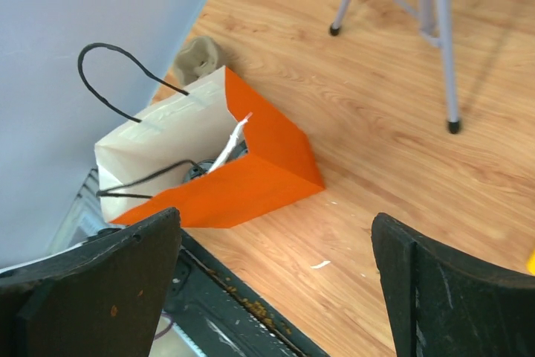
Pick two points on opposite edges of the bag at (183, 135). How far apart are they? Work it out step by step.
Physical size ≈ 30.0 cm
Opposite edges: (105, 135), (305, 135)
Size in the image = 305 - 105 = 200 px
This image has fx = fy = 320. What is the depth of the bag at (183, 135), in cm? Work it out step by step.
Distance from the camera = focal length × physical size / size in the image = 320 × 30.0 / 200 = 48.0 cm
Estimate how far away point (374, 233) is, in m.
0.142
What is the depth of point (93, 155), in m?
0.792
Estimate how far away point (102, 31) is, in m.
0.674
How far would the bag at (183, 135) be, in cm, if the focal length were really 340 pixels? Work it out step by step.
Distance from the camera = focal length × physical size / size in the image = 340 × 30.0 / 200 = 51.0 cm
